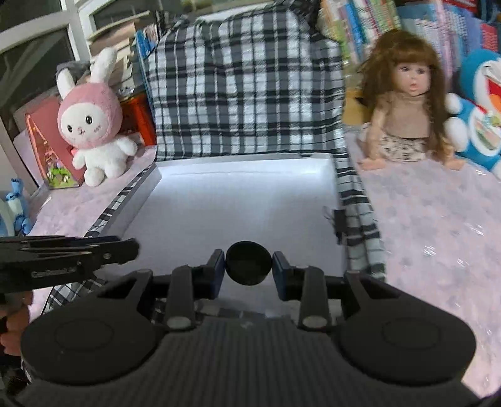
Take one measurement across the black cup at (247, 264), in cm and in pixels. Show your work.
True span ≈ 2.9 cm
Edges: (246, 285), (250, 241)
Span in pixels = sqrt((250 - 246)^2 + (285 - 241)^2) = 44 px
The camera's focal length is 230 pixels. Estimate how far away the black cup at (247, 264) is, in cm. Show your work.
Depth = focal length * true span / span in pixels = 230 * 2.9 / 44 = 15.2 cm
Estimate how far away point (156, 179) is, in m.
0.400
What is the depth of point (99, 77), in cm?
37.2
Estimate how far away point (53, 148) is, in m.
0.425
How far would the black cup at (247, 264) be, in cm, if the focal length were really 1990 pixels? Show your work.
Depth = focal length * true span / span in pixels = 1990 * 2.9 / 44 = 131.2 cm
